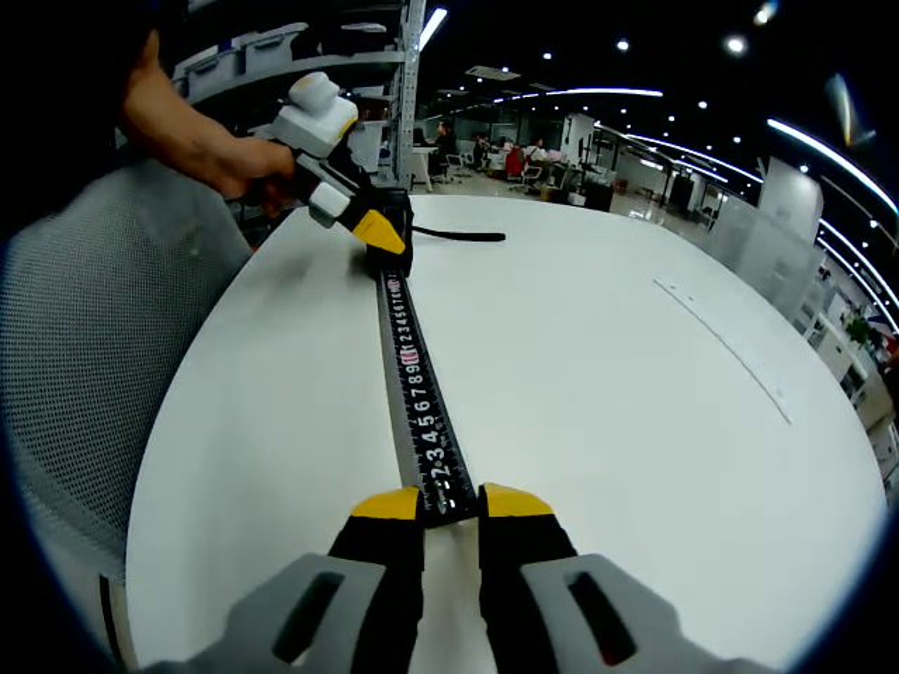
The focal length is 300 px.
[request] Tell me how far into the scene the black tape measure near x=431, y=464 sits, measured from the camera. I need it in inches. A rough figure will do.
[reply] 5in.
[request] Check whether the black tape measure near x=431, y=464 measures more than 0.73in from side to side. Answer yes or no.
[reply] yes
